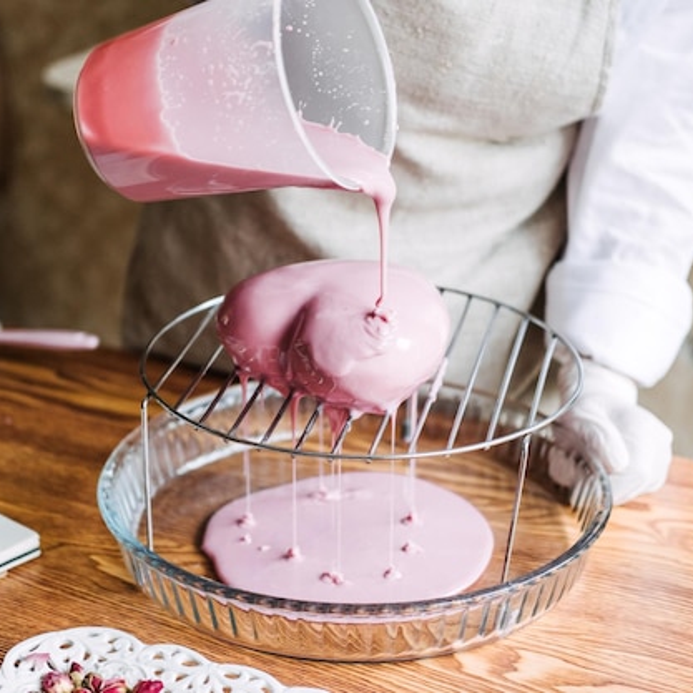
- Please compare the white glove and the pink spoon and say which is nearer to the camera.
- The white glove
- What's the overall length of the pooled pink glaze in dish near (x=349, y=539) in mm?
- 162 millimeters
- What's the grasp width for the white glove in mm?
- 93 millimeters
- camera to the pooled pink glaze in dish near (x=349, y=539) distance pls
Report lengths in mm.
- 969 millimeters
